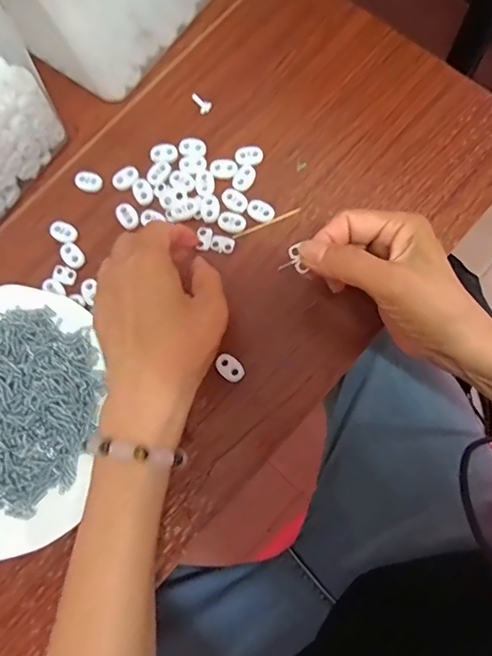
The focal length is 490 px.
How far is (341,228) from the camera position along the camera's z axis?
0.31m

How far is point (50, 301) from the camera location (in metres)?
0.37

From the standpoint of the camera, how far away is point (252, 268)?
38.5 cm

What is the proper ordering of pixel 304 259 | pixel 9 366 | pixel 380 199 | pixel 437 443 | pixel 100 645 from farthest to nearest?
pixel 437 443 → pixel 380 199 → pixel 9 366 → pixel 304 259 → pixel 100 645

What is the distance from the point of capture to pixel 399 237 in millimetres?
303

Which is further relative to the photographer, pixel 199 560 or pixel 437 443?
pixel 199 560

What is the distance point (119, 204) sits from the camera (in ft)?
1.31

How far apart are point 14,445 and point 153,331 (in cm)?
15.0

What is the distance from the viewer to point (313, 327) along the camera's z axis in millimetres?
383

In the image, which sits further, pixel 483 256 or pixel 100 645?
pixel 483 256

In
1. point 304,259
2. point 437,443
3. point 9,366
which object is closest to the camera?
point 304,259

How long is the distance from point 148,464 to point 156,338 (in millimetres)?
70

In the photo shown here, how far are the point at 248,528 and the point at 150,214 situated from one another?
24.01 inches

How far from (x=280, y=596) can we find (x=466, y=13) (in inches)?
23.29

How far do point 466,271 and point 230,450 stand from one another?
0.69m

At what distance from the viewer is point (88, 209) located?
15.80 inches

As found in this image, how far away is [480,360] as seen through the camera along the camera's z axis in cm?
29.8

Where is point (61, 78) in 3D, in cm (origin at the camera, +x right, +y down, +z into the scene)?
(-16.2, -21.9, 42.7)

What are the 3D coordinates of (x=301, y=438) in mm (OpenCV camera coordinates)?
(98, 197, 865)

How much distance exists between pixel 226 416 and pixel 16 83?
0.29 m

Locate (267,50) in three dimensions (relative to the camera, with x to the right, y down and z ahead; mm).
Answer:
(19, -244, 428)

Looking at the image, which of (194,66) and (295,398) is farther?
(194,66)

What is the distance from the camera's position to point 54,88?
42.7 cm
